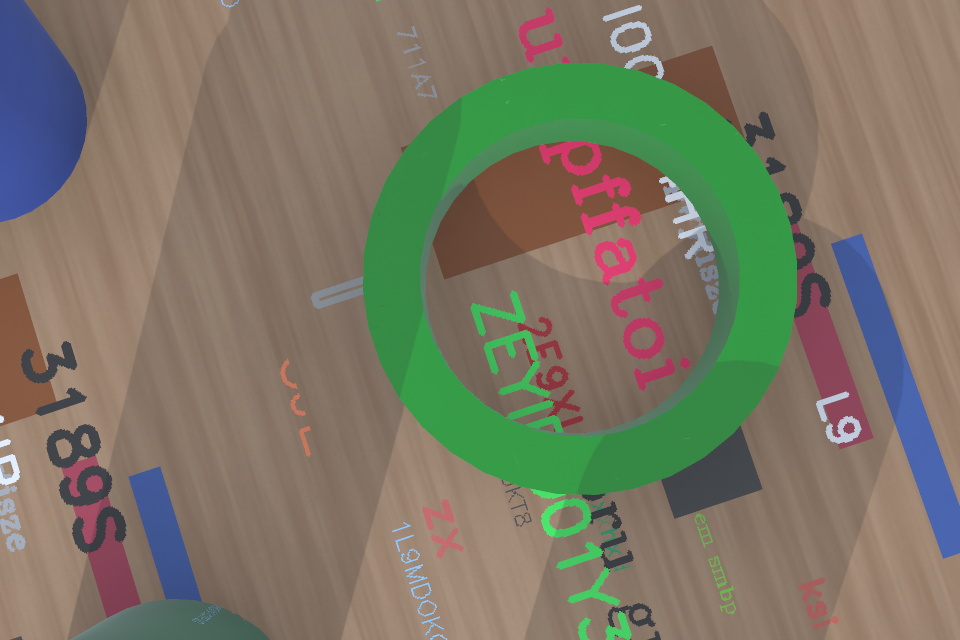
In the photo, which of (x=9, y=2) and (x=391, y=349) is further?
(x=391, y=349)

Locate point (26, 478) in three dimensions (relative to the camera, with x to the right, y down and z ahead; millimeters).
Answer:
(-116, 41, 285)

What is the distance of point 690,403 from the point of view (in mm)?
261

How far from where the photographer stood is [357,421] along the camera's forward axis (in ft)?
0.94

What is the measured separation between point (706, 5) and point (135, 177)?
157 millimetres

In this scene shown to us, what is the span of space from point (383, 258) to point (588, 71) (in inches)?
2.63

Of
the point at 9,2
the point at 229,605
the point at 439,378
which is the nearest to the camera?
the point at 9,2

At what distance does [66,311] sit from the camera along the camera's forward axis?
0.29m

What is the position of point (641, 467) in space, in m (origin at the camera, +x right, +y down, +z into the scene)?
(0.038, 0.035, 0.260)

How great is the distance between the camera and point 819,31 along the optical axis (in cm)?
29.1

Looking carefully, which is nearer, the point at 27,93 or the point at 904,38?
the point at 27,93

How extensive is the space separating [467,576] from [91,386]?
10.8 cm

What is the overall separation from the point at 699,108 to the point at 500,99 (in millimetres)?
48

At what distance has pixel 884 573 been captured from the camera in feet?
0.92

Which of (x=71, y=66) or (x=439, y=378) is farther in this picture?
(x=71, y=66)

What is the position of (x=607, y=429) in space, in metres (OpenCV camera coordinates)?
(0.033, 0.028, 0.283)

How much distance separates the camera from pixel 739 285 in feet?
0.86

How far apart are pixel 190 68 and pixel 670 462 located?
16.0 cm

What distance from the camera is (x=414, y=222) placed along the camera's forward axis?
0.26m

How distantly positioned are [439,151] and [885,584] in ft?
0.51

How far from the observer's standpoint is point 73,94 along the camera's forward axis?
27.7cm

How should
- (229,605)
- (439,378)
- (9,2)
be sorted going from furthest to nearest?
(229,605), (439,378), (9,2)

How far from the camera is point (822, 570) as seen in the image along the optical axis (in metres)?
0.28
